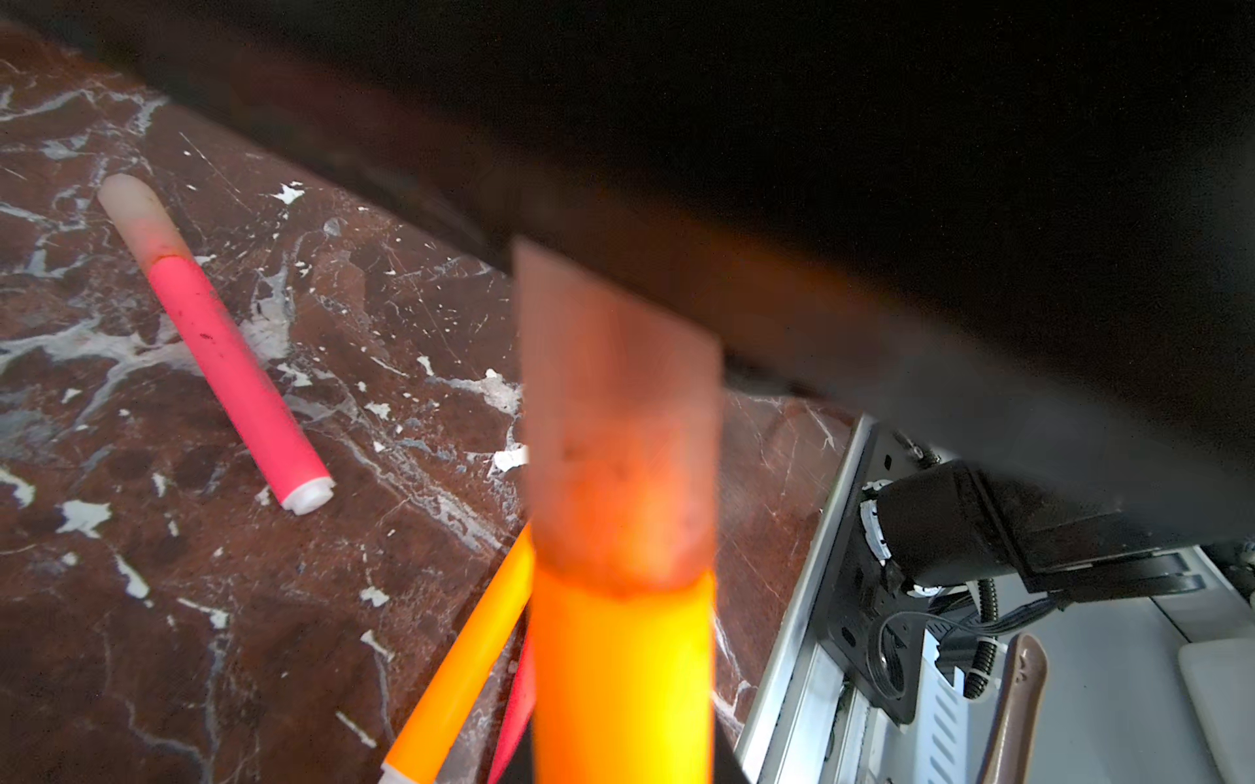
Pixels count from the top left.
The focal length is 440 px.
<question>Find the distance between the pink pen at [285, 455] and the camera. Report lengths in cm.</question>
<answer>14.9</answer>
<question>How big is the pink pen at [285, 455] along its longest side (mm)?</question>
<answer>138</answer>
